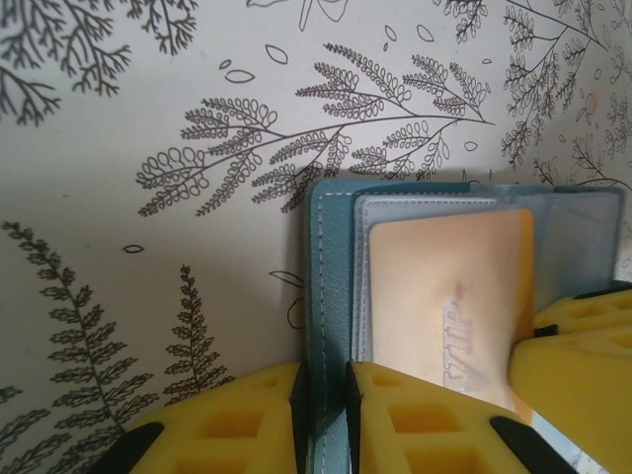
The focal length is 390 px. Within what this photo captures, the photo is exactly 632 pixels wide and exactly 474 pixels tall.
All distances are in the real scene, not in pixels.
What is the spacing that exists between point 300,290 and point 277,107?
4.2cm

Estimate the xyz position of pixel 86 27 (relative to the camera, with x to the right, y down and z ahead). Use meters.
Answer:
(-0.038, -0.034, 0.062)

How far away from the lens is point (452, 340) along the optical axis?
0.114 meters

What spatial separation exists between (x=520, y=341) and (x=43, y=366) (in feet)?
0.421

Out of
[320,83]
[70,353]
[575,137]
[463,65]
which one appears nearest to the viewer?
[70,353]

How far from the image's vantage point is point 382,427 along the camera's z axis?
6.1 centimetres

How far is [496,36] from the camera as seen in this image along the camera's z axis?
4.84 inches

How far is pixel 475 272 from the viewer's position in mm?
116

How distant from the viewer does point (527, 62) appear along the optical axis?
13.5cm

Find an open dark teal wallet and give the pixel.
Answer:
(329, 257)

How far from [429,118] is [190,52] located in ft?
0.221

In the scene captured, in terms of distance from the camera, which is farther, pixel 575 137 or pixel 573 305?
pixel 575 137

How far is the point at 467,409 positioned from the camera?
6.5 centimetres

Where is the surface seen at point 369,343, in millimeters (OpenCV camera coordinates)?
(13, 27, 98)

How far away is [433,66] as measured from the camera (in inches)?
4.26

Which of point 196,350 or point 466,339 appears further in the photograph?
point 466,339

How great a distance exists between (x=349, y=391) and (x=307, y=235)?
0.036 metres

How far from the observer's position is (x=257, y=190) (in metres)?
0.082

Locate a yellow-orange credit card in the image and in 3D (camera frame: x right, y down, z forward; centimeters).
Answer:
(443, 296), at (3.6, 1.7, 11.0)
